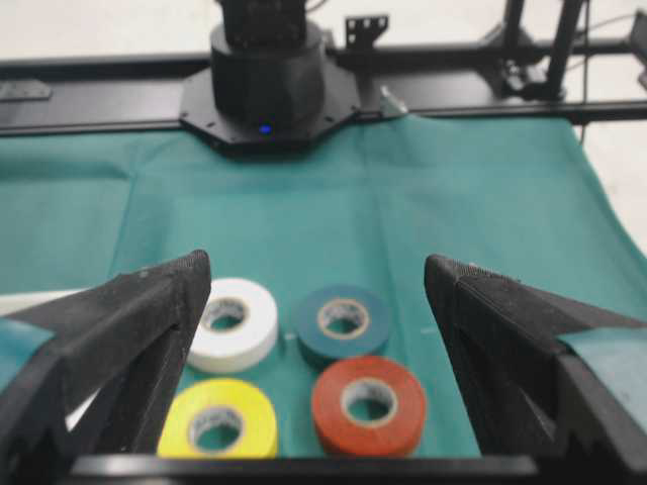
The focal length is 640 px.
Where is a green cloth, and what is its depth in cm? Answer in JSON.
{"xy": [501, 196], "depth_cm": 63.0}
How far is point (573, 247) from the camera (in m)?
0.58
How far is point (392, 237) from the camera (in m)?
0.58
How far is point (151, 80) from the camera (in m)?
0.83
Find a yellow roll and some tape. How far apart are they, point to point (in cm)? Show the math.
Yellow roll: pixel (212, 403), depth ≈ 42.3 cm
Tape: pixel (371, 378), depth ≈ 43.5 cm
Gap across the image ≈ 10.6 cm
Depth gap = 43.5 - 42.3 = 1.2 cm
Straight-line distance = √(gap across the image² + depth gap²) = √(10.6² + 1.2²) = 10.7 cm
